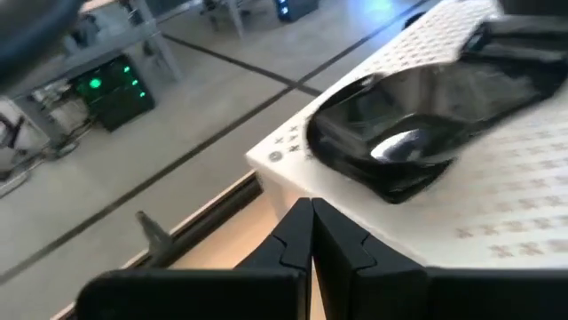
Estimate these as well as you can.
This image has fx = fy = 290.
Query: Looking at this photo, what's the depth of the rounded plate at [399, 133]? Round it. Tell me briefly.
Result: Roughly 15cm from the viewpoint.
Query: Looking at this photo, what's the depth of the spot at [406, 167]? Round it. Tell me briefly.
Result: Roughly 14cm from the viewpoint.
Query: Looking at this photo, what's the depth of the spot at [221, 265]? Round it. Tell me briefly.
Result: Roughly 30cm from the viewpoint.
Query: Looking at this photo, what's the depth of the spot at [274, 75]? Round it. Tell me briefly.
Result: Roughly 240cm from the viewpoint.
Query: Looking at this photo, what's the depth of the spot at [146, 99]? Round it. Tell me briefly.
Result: Roughly 236cm from the viewpoint.
